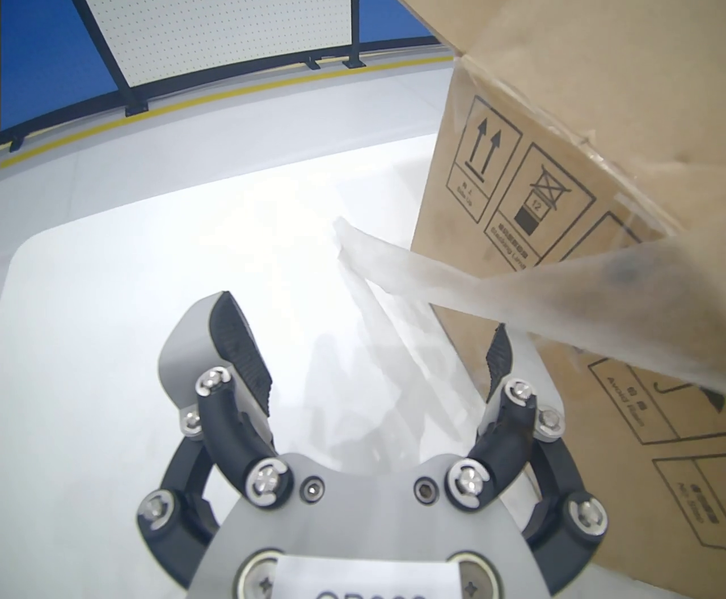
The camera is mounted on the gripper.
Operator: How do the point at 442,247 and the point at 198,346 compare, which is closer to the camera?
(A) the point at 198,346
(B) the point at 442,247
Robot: A
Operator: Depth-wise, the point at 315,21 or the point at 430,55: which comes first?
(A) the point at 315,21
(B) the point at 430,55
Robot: A
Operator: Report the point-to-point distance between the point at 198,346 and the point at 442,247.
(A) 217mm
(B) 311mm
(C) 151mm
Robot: C
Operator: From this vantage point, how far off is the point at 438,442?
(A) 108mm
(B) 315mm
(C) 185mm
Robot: C
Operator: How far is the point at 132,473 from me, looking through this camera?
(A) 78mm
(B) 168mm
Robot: B
